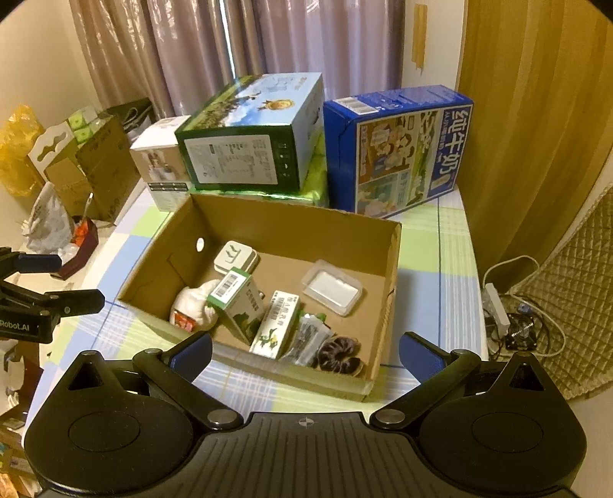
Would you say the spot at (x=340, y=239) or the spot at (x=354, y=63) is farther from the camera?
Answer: spot at (x=354, y=63)
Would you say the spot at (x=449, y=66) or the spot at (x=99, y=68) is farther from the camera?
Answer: spot at (x=99, y=68)
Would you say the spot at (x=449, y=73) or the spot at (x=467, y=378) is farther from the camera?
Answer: spot at (x=449, y=73)
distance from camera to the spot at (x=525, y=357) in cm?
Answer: 6.9
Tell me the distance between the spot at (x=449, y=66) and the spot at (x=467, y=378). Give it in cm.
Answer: 66.0
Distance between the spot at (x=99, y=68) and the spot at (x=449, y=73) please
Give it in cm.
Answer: 194.7
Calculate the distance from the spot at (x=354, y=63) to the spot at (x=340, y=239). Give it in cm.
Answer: 117.6
